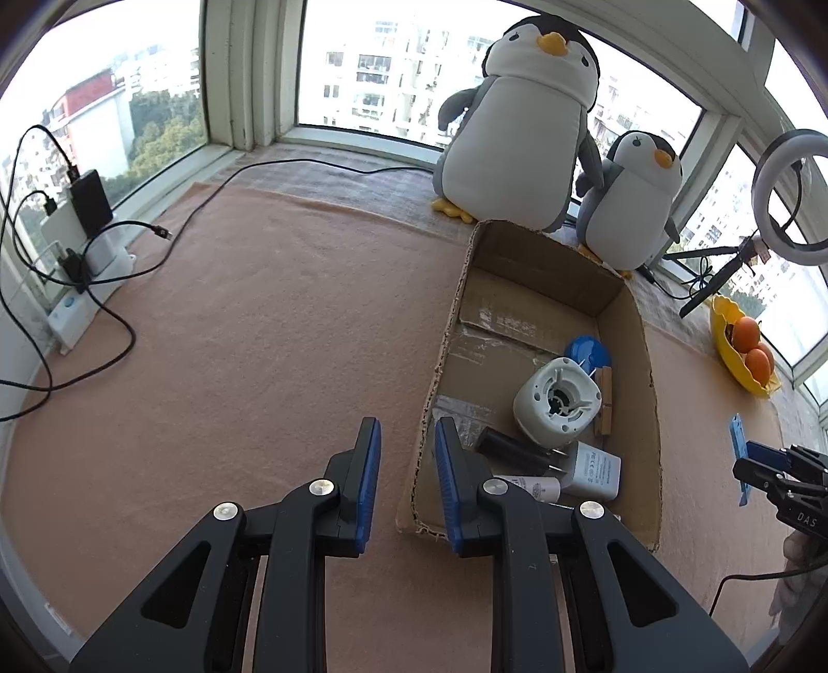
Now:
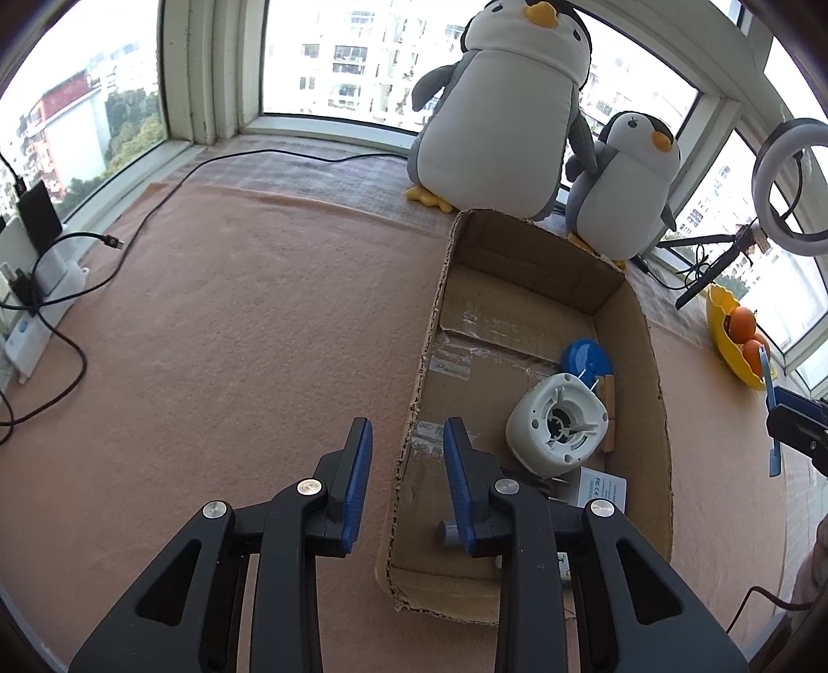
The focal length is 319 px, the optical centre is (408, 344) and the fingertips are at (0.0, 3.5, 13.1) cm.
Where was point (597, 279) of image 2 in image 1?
[600, 286]
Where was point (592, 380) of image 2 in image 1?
[590, 369]
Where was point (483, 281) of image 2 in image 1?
[498, 284]
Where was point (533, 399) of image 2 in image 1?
[536, 378]
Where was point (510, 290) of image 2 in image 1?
[522, 292]
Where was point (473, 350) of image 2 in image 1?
[487, 340]
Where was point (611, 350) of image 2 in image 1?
[611, 347]
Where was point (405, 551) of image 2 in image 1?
[424, 504]
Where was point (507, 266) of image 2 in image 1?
[520, 271]
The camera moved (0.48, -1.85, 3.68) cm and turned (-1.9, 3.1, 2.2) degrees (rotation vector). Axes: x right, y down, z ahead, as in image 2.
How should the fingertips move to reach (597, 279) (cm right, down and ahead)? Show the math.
Same point in image 1: (600, 286)
Lens distortion: too large to triangulate
Depth ~ 24.8 cm
Right of the camera ~ 17.1 cm
Down from the camera ~ -5.9 cm
Offset = (right, down, depth) - fingertips = (17.1, -5.9, 24.8) - (0.0, 3.5, 13.1) = (17.1, -9.4, 11.7) cm
Between the fingers? no
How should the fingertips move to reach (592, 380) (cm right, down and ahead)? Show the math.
Same point in image 1: (590, 369)
Lens distortion: large, but it mostly cancels out here
Without the rotation = (590, 369) rotated by (1.9, -3.1, -2.2) degrees = (568, 351)
Disparity in y = 351 - 380 = -29 px
Pixels from centre = 351 - 344 = 7 px
Depth = (focal length * move down - pixels from centre * move ahead) / disparity = (319 * (-1.85) - 7 * 3.68) / (-29) = (-590.15 - 25.76) / (-29) = -615.91 / (-29) = 21.2 cm
Right of the camera ~ 13.9 cm
Down from the camera ~ 2.7 cm
Offset = (right, down, depth) - fingertips = (13.9, 2.7, 21.2) - (0.0, 3.5, 13.1) = (13.9, -0.8, 8.1) cm
Between the fingers? no
